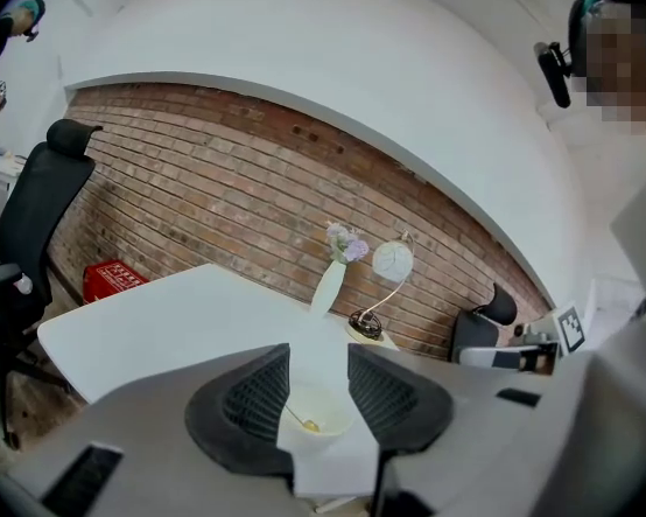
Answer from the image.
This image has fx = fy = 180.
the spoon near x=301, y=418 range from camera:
22 centimetres
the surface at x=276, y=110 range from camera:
59 centimetres
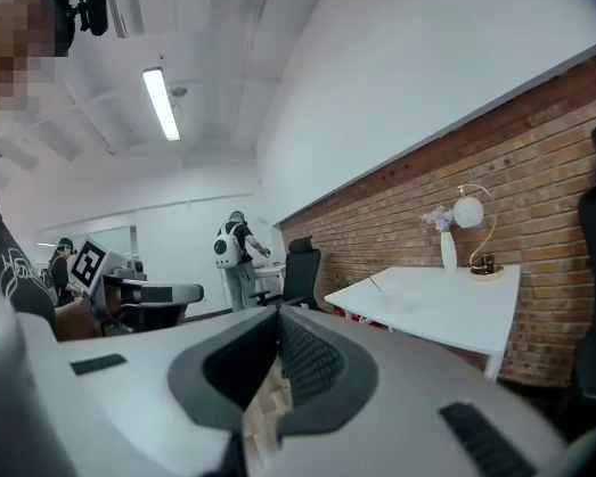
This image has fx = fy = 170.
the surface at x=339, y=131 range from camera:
119 centimetres
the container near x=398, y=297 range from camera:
60 centimetres
